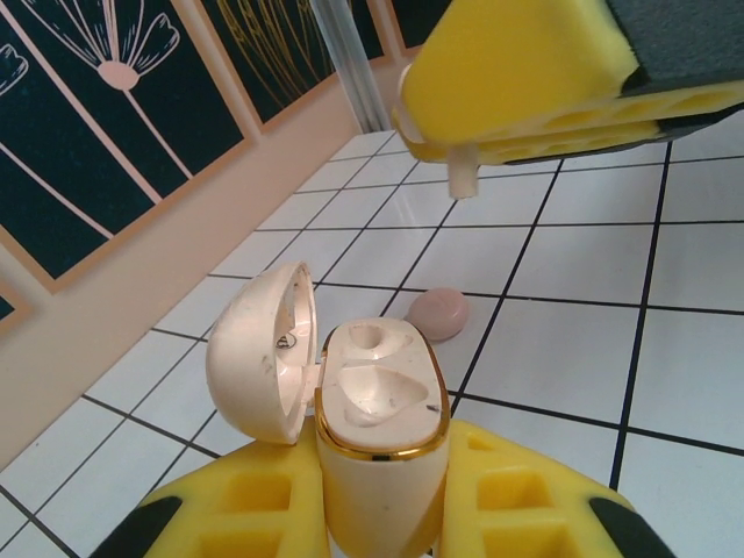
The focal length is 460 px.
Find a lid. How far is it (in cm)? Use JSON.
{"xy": [262, 369], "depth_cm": 6.5}
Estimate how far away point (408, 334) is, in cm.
9.5
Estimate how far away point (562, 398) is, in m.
0.285
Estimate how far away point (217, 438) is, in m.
0.366
